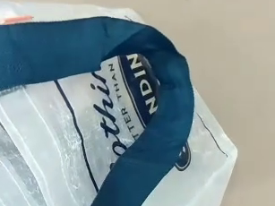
Operator: How much distance separates the camera from pixel <237, 62>?
Robot: 0.408 meters
Operator: I'm wondering how far pixel <246, 29> is from pixel <34, 51>.
Robot: 0.307 meters
Operator: Pixel <34, 51> vs pixel <246, 29>, which is nearer the lens?
Robot: pixel <34, 51>
Operator: Taking depth into account, what's the distance between pixel <53, 47> and pixel <269, 71>?
Robot: 0.310 meters
Operator: Tell me the distance from the viewpoint to pixel <269, 71>.
Robot: 0.402 meters
Operator: Pixel <179, 24> — depth?
Robot: 0.415 meters
